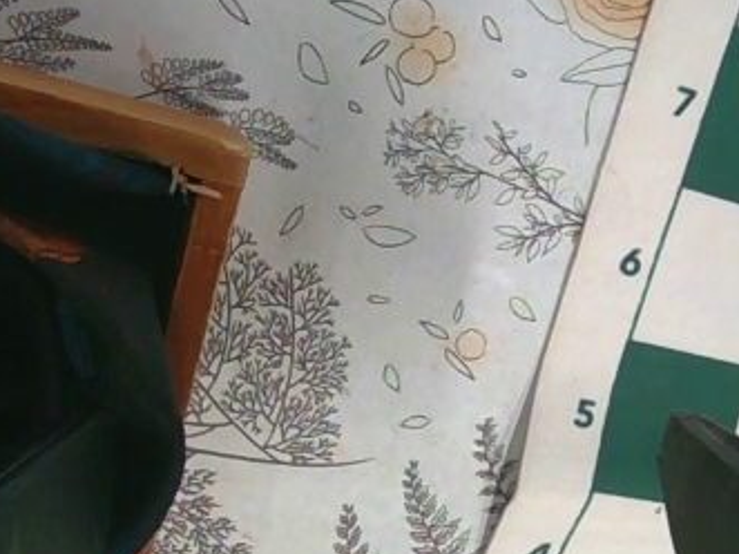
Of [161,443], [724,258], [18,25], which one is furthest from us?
[724,258]

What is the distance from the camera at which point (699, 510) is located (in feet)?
0.419

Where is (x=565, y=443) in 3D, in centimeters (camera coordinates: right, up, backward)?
(4.6, -3.9, -22.2)

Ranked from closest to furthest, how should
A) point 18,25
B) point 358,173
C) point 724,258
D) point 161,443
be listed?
1. point 161,443
2. point 18,25
3. point 358,173
4. point 724,258

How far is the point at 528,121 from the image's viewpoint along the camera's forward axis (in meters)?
0.207

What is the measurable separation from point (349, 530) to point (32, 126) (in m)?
0.125

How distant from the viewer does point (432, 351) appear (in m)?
0.214

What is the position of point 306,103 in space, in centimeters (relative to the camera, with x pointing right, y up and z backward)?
(-1.2, 3.5, -19.6)

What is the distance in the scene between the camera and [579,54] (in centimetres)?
20.6

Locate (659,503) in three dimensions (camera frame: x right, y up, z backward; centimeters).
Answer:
(7.2, -5.6, -23.3)

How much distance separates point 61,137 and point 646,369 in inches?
5.74

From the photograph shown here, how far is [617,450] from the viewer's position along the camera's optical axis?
0.228m

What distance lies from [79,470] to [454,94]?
0.111 metres

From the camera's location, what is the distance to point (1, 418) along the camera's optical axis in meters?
0.146

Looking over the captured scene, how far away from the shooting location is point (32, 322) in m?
0.143

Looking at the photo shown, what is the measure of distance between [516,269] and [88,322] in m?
0.107

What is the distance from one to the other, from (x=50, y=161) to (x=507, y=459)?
0.134m

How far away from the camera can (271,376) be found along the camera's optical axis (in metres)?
0.206

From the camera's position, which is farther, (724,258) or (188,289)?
(724,258)

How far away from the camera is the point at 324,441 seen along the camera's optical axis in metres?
0.212

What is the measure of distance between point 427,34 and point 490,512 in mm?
110

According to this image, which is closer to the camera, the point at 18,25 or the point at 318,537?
the point at 18,25

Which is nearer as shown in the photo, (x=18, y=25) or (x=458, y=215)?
(x=18, y=25)
